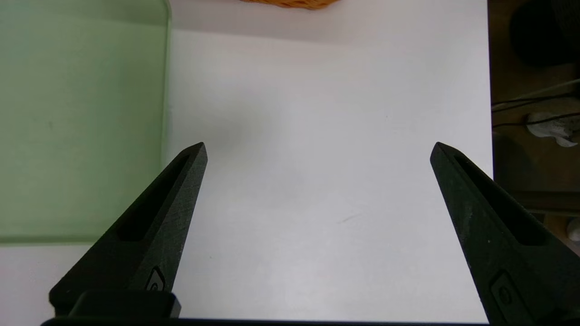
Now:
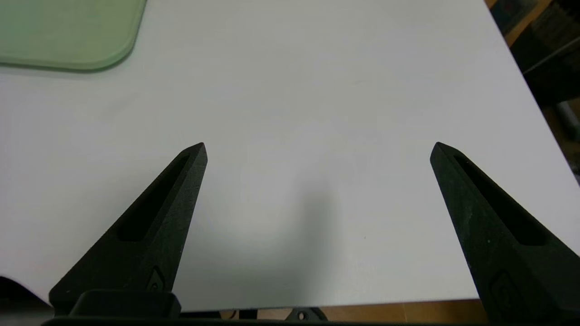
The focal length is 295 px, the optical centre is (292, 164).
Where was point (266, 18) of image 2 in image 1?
[271, 156]
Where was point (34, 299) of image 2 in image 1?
out of view
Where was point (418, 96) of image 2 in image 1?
[390, 228]
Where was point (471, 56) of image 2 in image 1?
hidden
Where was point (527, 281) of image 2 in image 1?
on the gripper
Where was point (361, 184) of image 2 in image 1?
[333, 313]
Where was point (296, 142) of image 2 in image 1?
[290, 284]
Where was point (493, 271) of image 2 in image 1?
on the gripper
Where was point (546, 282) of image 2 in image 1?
on the gripper
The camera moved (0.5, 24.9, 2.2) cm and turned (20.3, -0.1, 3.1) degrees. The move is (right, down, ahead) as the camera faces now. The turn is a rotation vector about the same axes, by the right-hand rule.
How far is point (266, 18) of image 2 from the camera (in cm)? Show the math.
Same point in image 1: (271, 156)
Lens distortion: small
With the camera's turn undone = (271, 156) rotated by (-20.3, 0.1, -3.1) degrees = (273, 265)
Parallax in y = 265 - 18 = 247 px
Pixels from centre = 265 - 164 = 101 px
Depth = (focal length * move down - pixels from centre * move ahead) / parallax = (295 * 24.9 - 101 * 2.2) / 247 = (7345.5 - 222.2) / 247 = 7123.3 / 247 = 28.8 cm
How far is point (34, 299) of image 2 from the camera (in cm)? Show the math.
Same point in image 1: out of view, so can't triangulate
Depth ≈ 16.1 cm
